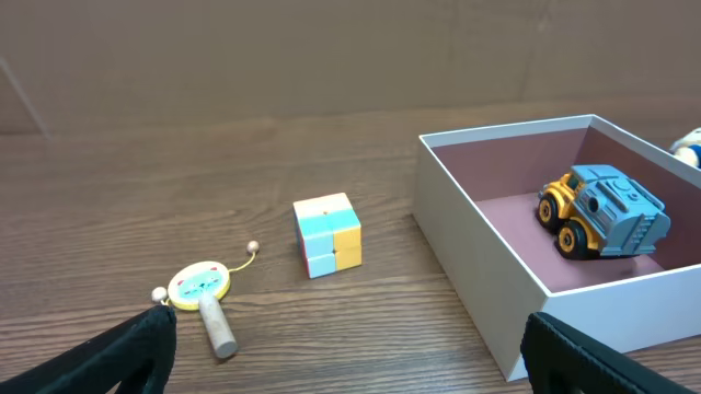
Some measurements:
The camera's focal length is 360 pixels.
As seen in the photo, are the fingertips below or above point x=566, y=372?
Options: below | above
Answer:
above
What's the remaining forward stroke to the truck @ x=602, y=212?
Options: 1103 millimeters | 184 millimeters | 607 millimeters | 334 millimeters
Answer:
184 millimeters
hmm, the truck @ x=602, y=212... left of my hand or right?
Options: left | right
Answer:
right
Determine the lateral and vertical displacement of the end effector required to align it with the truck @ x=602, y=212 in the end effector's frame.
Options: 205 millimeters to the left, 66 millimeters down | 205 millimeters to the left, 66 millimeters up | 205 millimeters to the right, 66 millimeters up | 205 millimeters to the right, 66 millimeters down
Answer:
205 millimeters to the right, 66 millimeters down
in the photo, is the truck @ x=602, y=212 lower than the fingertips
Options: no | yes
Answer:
no
